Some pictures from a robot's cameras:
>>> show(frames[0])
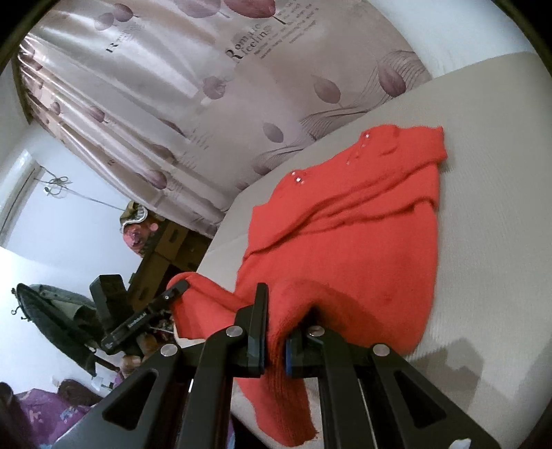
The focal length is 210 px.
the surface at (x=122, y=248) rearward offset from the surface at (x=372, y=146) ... 1.06 metres
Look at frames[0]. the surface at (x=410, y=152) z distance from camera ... 0.22 metres
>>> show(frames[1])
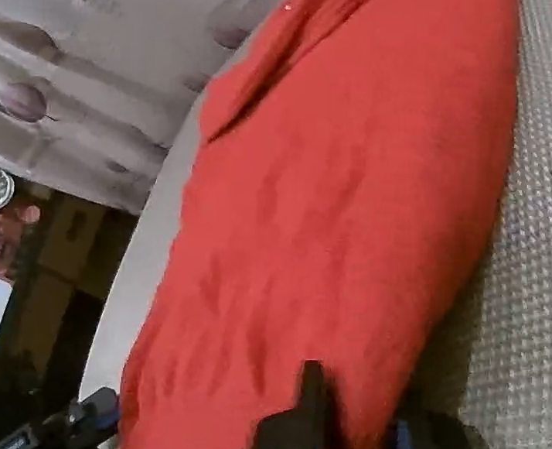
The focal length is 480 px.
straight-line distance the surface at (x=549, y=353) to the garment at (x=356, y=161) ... 0.13 metres
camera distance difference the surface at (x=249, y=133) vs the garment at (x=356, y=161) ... 0.18 metres
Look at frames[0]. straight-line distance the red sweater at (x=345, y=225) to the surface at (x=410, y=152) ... 0.14 metres
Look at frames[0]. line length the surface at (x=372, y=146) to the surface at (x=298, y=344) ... 0.34 metres
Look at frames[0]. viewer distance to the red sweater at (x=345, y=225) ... 0.28 metres
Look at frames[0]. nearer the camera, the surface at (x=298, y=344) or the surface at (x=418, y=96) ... the surface at (x=298, y=344)
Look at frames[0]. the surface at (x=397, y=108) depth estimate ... 0.32 metres
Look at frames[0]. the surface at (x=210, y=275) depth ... 0.61 metres
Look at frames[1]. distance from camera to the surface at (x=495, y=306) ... 0.12 metres
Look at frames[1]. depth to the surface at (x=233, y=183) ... 0.35 metres
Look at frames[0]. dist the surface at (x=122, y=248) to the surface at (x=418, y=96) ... 1.89 metres
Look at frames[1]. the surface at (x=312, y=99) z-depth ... 0.30 metres
